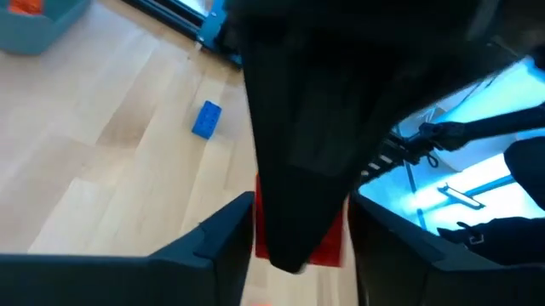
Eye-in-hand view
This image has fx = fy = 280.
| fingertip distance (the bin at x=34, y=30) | 42.6 centimetres |
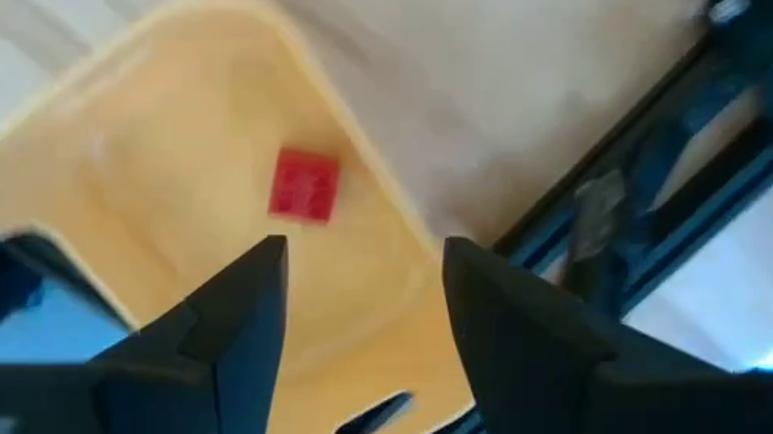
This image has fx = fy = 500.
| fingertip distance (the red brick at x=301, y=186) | 14.2 centimetres |
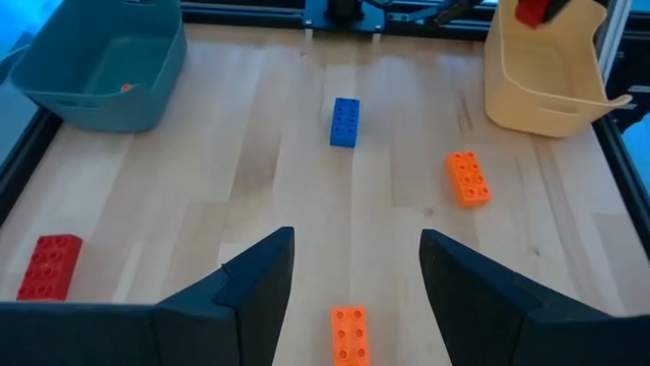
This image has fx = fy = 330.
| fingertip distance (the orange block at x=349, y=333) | 22.2 centimetres |
